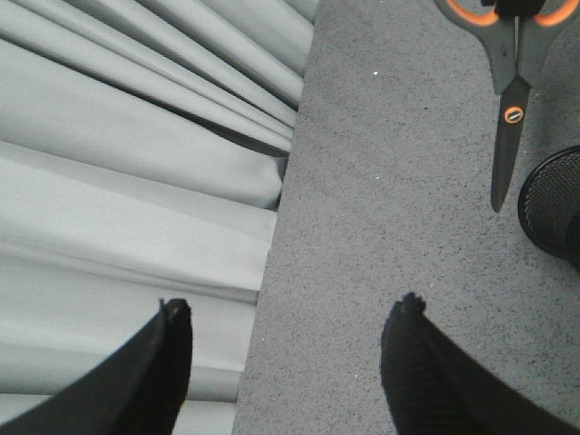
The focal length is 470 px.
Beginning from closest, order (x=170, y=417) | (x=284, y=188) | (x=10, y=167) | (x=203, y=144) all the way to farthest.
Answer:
(x=170, y=417), (x=10, y=167), (x=203, y=144), (x=284, y=188)

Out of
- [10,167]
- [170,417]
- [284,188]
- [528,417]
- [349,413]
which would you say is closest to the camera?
[528,417]

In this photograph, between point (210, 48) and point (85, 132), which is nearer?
point (85, 132)

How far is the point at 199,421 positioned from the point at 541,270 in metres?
0.433

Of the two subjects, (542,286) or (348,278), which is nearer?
(542,286)

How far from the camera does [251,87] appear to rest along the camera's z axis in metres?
0.713

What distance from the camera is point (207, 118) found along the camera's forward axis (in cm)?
67.1

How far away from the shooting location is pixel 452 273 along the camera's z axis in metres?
0.491

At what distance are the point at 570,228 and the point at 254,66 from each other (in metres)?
0.500

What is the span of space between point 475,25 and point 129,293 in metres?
0.467

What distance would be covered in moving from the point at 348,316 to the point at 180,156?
1.027 ft

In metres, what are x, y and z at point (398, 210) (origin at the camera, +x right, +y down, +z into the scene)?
(0.131, -0.008, 0.569)

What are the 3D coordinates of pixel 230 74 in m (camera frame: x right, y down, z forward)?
(-0.087, -0.209, 0.682)

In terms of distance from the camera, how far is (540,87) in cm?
49.6

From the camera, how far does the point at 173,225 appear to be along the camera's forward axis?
0.592 meters

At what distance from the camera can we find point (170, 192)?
1.963 ft

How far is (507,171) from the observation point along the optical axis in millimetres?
333

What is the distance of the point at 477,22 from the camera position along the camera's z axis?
0.877 feet

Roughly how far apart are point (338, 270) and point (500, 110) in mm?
340

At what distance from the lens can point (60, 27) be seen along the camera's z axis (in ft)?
1.720

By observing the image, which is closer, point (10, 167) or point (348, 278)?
point (10, 167)

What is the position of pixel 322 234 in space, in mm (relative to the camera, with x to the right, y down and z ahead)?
(44, 23, 645)

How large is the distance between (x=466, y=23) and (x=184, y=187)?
1.534 ft
